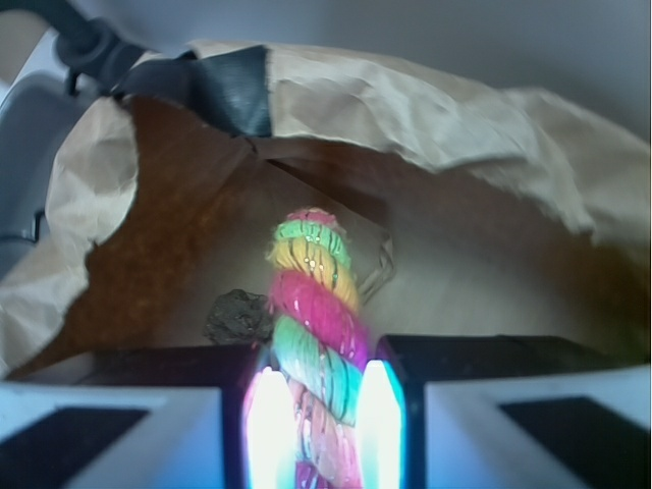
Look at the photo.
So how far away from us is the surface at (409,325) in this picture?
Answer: Roughly 0.187 metres.
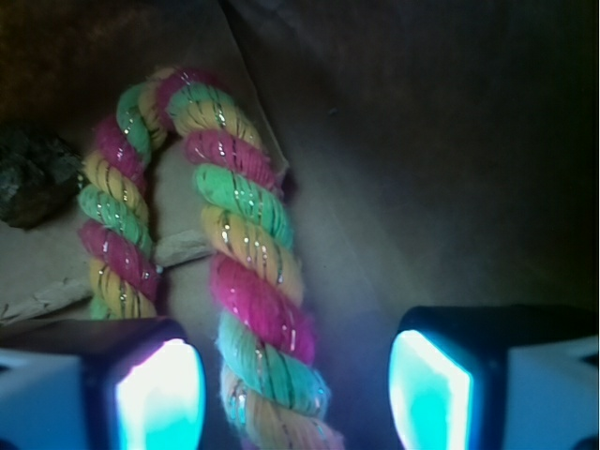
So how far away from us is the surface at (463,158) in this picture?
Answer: Roughly 0.086 metres.
